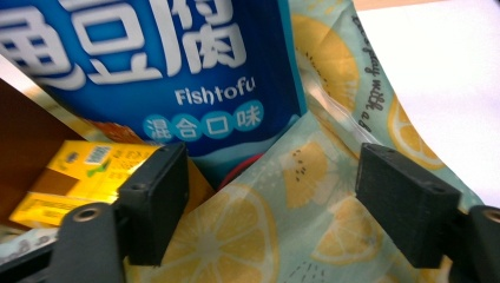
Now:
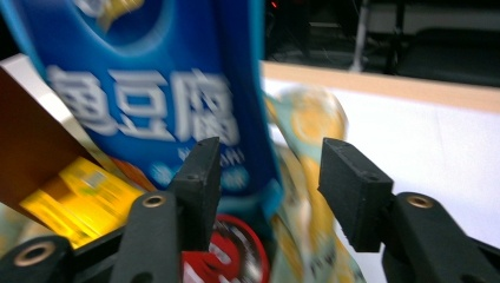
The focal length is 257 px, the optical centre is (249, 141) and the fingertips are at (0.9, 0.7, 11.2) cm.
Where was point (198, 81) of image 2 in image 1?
out of view
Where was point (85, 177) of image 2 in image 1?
[83, 157]
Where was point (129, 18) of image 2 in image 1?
out of view
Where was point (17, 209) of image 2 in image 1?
[8, 224]
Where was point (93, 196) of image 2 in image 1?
[103, 171]
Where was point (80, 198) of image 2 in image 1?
[86, 180]
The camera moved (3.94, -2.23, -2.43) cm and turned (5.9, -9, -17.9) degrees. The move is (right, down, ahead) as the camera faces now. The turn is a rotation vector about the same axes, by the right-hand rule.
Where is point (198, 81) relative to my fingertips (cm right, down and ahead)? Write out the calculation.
Same point in image 1: out of view, so can't triangulate
Depth ≈ 13.1 cm
Right of the camera = (x - centre x) × depth / focal length = (198 - 249) × 13.1 / 257 = -2.6 cm
Down from the camera = (y - centre y) × depth / focal length = (81 - 141) × 13.1 / 257 = -3.1 cm
Offset = (right, down, depth) - fingertips = (-2.6, -3.1, 13.1) - (0.9, 0.7, 11.2) = (-3.5, -3.8, 1.9) cm
Between the fingers? no
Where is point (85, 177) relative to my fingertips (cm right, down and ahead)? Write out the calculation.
Same point in image 1: (83, 157)
Lens distortion: small
Without the rotation = (83, 157) rotated by (-5.9, 9, 17.9) degrees = (133, 139)
Shift in x = 133 - 85 = 48 px
Pixels from centre = 133 - 249 = -116 px
Depth = (focal length × move right - pixels from centre × move ahead) / shift = (257 × 3.94 - (-116) × (-2.43)) / 48 = (1012.58 - 281.88) / 48 = 730.7 / 48 = 15.2 cm
Right of the camera = (x - centre x) × depth / focal length = (85 - 249) × 15.2 / 257 = -9.7 cm
Down from the camera = (y - centre y) × depth / focal length = (177 - 141) × 15.2 / 257 = 2.1 cm
Offset = (right, down, depth) - fingertips = (-9.7, 2.1, 15.2) - (0.9, 0.7, 11.2) = (-10.6, 1.4, 4.0) cm
Between the fingers? no
